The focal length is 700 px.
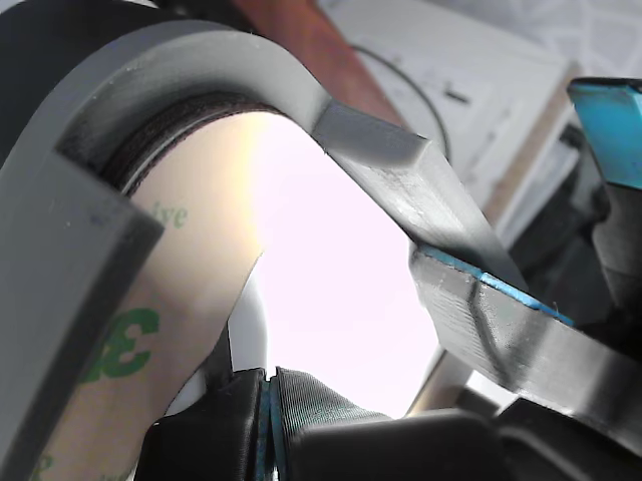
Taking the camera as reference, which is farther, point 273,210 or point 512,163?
point 512,163

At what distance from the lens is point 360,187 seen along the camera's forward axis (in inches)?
5.19

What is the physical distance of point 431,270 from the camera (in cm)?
14.7

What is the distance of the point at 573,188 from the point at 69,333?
210.3 centimetres

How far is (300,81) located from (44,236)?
0.177 ft

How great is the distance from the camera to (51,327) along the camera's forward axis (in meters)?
0.072

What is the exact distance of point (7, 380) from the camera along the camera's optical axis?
0.072m

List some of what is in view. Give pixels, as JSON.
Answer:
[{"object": "protective film", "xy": [192, 291]}]

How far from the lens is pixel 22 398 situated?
0.071m

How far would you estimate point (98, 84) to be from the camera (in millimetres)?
84

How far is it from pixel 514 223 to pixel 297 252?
1.952m

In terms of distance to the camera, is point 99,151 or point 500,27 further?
point 500,27

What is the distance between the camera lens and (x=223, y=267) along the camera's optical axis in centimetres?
10.8

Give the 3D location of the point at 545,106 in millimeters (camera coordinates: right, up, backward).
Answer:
(572, 403, -1742)

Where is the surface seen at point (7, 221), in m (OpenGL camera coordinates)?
(-0.042, 0.004, -0.080)

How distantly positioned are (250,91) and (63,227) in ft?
0.138

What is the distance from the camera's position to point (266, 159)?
105mm

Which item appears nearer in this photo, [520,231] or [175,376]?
[175,376]
